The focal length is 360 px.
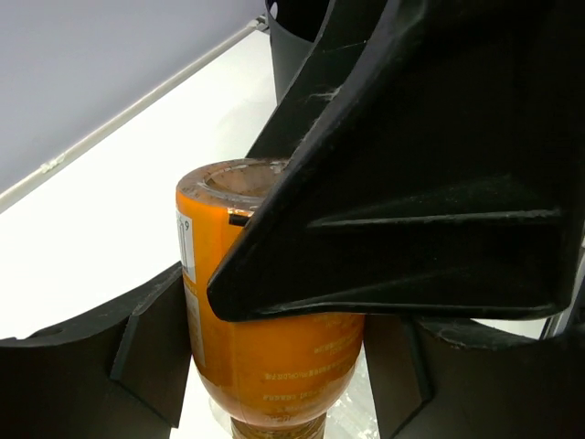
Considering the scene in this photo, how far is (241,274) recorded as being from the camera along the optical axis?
0.281ft

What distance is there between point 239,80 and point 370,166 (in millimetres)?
678

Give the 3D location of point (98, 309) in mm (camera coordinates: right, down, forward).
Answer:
(-51, 22, 91)

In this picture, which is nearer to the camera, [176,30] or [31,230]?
[31,230]

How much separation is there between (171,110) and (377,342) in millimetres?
627

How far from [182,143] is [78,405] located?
22.65 inches

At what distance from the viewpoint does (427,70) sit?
60mm

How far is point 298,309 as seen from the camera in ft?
0.283

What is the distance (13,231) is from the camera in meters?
0.505

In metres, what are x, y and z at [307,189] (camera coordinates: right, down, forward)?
(0.003, -0.007, 0.074)

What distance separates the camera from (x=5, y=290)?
458mm

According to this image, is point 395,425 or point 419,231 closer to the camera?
point 419,231

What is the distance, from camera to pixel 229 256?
0.086m

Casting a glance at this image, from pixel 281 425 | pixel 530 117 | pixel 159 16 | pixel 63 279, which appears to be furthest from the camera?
pixel 159 16

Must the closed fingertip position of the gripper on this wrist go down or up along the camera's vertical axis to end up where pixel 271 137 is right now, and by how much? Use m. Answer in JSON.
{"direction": "up", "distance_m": 0.050}

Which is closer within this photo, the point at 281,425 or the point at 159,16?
the point at 281,425

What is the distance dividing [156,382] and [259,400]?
0.097 feet

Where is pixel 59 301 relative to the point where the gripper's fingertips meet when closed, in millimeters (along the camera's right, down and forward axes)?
(-294, 81, 301)

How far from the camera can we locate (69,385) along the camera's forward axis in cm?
6.1

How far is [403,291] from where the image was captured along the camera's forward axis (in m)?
0.081

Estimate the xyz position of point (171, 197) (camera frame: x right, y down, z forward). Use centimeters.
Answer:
(-18.5, -4.1, 53.5)

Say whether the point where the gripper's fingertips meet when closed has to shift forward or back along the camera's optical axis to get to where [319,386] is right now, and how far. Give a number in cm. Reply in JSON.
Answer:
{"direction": "back", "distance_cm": 4.2}

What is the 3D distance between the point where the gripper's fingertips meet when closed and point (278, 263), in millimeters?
68

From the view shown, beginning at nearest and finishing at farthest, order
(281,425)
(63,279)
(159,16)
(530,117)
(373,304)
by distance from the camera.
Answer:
(530,117) < (373,304) < (281,425) < (63,279) < (159,16)

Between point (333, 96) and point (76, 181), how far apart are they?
1.801 feet

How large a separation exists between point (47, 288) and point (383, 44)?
0.535 meters

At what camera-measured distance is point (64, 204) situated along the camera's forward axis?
53.0cm
